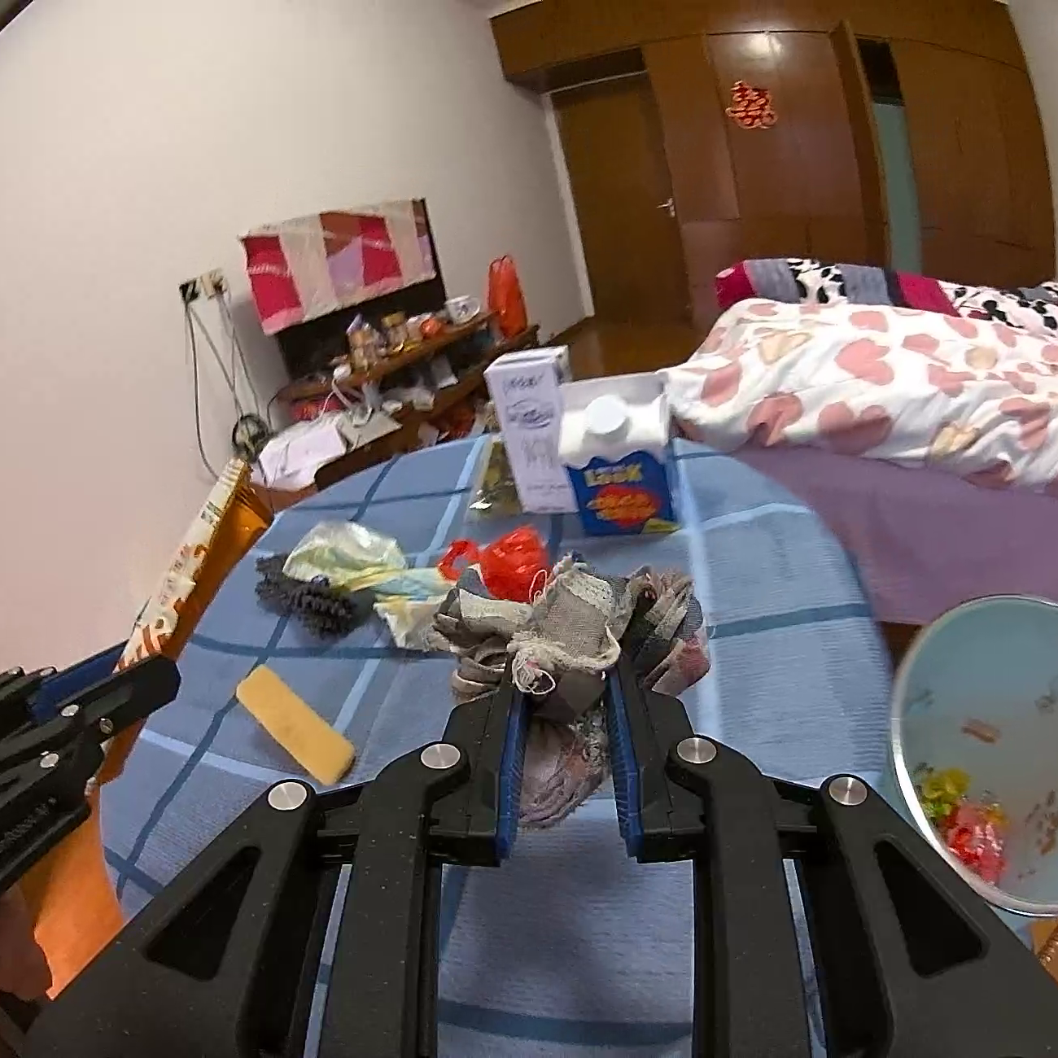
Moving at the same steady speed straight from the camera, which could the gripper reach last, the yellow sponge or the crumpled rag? the yellow sponge
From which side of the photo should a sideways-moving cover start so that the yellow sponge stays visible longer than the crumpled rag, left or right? right
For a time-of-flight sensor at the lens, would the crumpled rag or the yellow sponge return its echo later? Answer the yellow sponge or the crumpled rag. the yellow sponge
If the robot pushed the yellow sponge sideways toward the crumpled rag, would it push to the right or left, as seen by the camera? right
